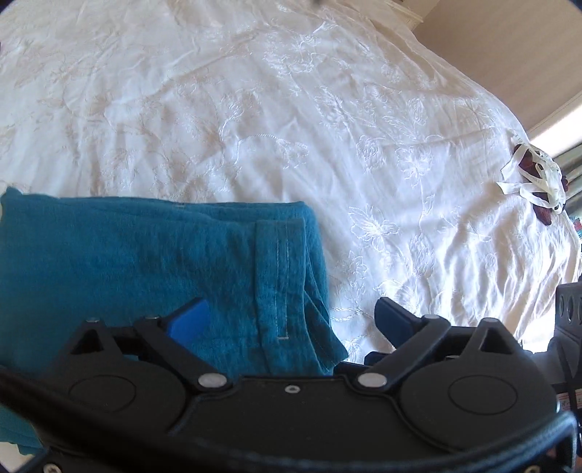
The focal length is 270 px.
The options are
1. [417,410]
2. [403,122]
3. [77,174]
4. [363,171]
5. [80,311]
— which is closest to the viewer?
[417,410]

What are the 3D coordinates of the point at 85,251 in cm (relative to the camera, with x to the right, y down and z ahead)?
(-16.0, 1.1, 16.3)

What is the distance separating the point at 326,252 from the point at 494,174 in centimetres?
42.1

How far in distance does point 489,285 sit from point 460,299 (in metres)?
0.081

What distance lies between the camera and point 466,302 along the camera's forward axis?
0.317 m

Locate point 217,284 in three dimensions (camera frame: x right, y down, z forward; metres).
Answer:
(-0.057, 0.035, 0.197)

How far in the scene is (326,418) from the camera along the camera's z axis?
4.9cm

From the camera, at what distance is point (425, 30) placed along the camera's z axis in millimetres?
1624

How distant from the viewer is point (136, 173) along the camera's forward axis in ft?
0.719

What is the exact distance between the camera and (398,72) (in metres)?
0.461

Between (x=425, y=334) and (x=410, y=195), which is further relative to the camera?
(x=410, y=195)

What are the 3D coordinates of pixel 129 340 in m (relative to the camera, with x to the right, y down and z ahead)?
(-0.058, 0.036, 0.079)

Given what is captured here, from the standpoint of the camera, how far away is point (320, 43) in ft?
1.360

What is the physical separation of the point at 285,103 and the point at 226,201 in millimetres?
164

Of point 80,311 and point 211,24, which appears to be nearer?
point 80,311

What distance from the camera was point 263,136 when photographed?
28.6cm

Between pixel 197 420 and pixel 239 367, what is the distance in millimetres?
155

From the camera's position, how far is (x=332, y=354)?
8.40 inches

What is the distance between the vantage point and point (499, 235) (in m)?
0.382

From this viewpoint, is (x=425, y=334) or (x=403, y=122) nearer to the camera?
(x=425, y=334)

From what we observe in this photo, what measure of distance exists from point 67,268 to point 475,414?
0.809ft

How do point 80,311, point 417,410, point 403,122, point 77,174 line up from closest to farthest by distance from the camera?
1. point 417,410
2. point 80,311
3. point 77,174
4. point 403,122

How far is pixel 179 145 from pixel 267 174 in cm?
9.6
